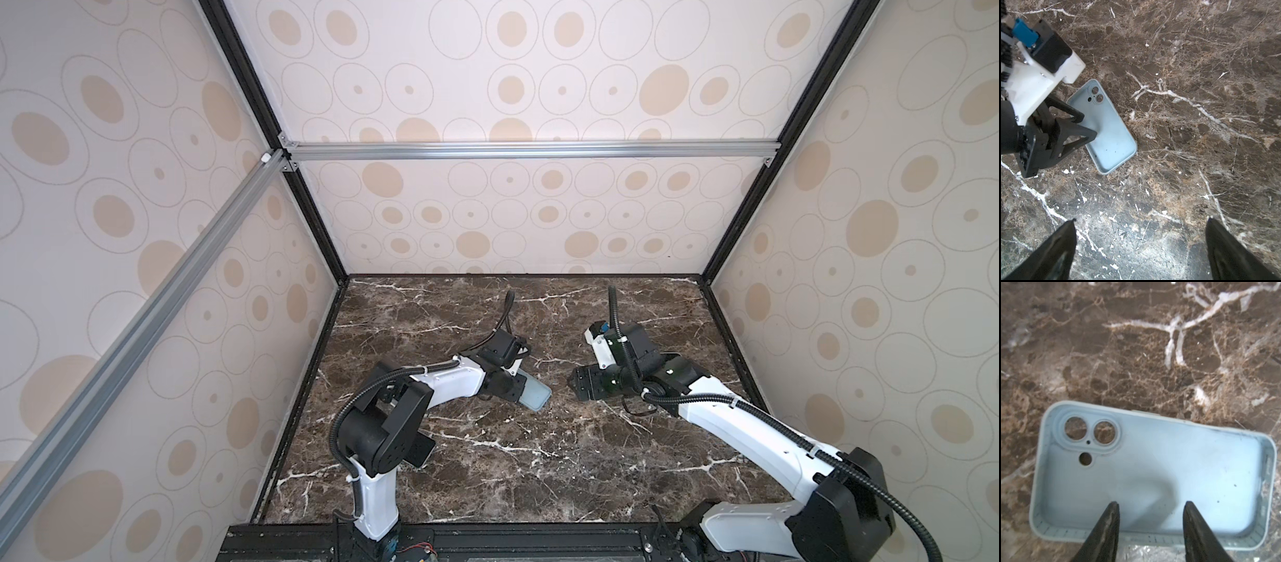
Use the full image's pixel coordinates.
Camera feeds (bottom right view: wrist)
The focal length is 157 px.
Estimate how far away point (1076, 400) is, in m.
0.099
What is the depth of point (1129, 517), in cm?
10.2
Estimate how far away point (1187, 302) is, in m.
0.110
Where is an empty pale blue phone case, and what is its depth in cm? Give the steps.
Position in the image: (1171, 461)
Edges: (1035, 467), (1271, 498)
Span in pixels = sqrt((1271 - 1035)^2 + (498 - 467)^2) = 238 px
Physical span ≈ 16.1 cm
Depth = focal length * physical span / span in pixels = 157 * 16.1 / 238 = 10.6 cm
